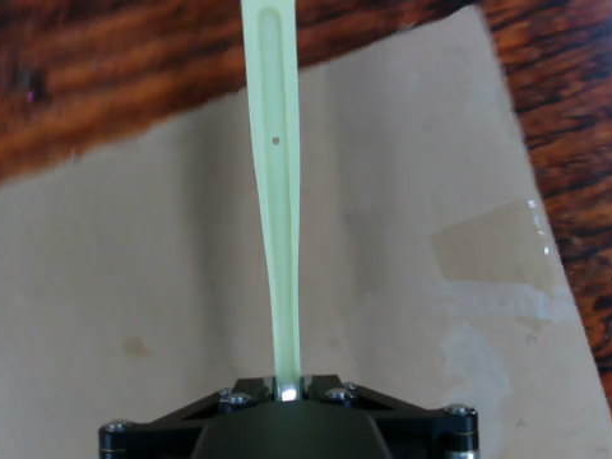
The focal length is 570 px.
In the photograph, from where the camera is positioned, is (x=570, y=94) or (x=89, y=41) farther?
(x=570, y=94)

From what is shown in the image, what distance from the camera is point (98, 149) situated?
0.314m

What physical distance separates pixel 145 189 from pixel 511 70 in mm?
216

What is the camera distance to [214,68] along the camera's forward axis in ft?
1.039

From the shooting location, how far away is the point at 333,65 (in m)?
0.319

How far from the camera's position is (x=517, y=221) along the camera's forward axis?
1.095 feet

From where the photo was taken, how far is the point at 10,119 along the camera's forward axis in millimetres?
309

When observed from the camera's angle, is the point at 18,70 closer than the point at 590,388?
Yes

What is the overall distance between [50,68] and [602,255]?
328 millimetres

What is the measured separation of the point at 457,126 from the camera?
1.075 ft

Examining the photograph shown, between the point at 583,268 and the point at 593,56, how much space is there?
4.76 inches

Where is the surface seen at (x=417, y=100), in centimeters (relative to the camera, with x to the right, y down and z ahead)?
(6.2, -7.2, 32.4)

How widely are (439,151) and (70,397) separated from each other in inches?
9.82

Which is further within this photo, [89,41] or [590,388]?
[590,388]

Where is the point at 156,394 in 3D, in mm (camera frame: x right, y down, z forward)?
(-85, 94, 325)

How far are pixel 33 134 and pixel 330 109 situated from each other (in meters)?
0.162

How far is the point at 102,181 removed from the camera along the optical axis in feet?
1.034

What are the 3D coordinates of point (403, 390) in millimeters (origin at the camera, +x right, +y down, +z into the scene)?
(57, 94, 335)

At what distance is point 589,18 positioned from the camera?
0.331 metres

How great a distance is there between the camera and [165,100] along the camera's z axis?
1.034ft

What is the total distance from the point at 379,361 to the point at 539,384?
9.6cm
